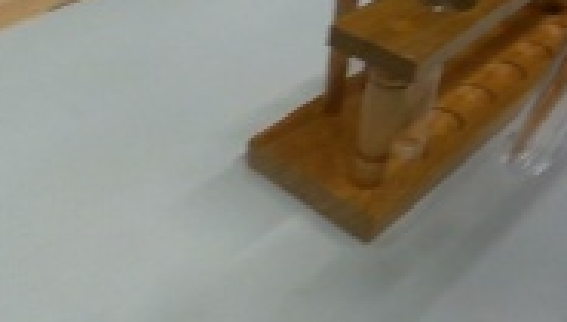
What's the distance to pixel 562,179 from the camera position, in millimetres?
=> around 316 mm
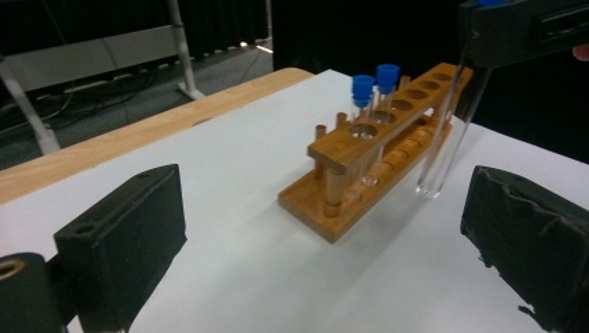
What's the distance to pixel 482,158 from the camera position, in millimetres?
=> around 351 mm
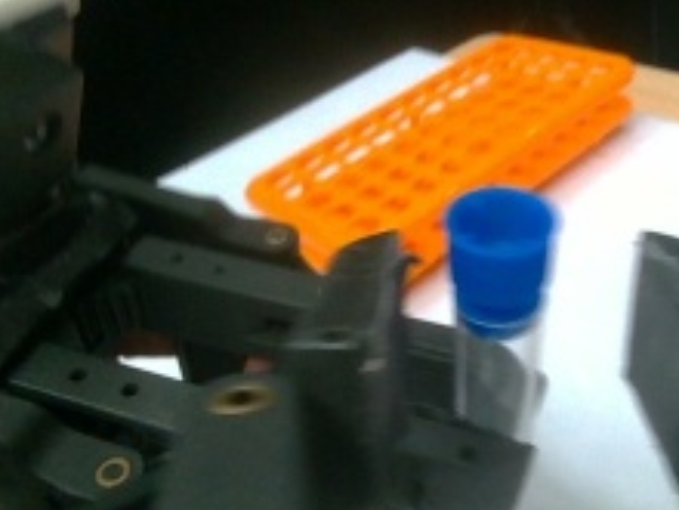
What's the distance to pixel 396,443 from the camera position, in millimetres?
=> around 108 mm
